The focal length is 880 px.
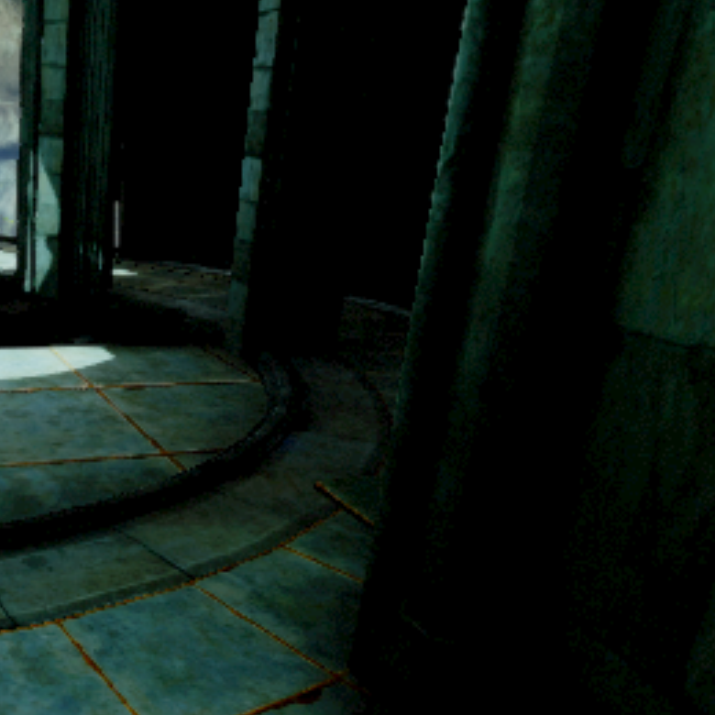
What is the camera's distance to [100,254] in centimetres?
1068

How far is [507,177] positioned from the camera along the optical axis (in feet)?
10.5

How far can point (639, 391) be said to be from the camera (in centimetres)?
317

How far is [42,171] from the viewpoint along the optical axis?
10.3 m

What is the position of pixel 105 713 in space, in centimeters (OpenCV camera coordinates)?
(-94, 134, 308)

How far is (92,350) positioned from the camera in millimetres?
8452

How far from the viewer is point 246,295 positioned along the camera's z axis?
875 cm

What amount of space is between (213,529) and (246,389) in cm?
317

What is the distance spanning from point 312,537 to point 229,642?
125 cm

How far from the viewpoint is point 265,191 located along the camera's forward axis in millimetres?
8535

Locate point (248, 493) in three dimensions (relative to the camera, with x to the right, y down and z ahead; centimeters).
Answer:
(-69, 85, 539)

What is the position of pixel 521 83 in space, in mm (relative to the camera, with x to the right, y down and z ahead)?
(481, -871, 3166)

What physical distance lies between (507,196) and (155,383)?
16.5ft

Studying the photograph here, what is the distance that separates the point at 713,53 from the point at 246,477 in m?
3.57

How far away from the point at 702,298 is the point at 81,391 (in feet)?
17.3

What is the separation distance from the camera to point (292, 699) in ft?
11.2

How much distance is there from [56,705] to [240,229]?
248 inches

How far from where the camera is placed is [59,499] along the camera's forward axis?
16.3ft
